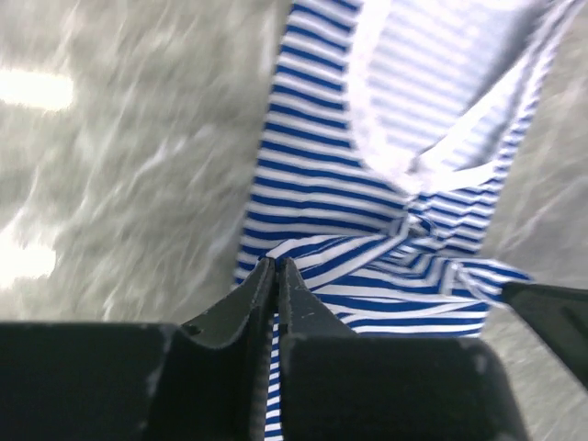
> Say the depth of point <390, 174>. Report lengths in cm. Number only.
23.7
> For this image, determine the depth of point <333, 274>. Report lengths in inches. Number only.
9.0
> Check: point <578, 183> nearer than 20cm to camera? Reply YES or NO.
NO
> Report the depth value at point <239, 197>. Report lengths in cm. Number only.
19.8
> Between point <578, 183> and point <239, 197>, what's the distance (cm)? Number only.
33.4
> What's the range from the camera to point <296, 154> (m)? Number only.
0.206
